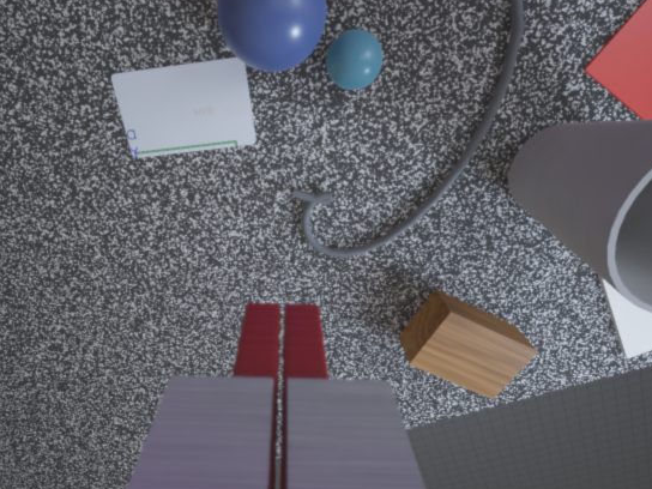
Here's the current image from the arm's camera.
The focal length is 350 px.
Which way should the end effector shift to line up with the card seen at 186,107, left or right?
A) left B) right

A

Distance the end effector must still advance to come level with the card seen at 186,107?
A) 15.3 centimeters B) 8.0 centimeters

A

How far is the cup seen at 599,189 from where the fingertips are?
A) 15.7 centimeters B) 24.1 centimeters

A

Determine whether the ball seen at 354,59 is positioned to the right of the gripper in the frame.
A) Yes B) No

A

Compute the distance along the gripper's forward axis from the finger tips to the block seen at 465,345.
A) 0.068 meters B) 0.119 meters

B

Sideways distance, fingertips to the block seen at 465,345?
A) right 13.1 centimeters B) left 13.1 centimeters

A

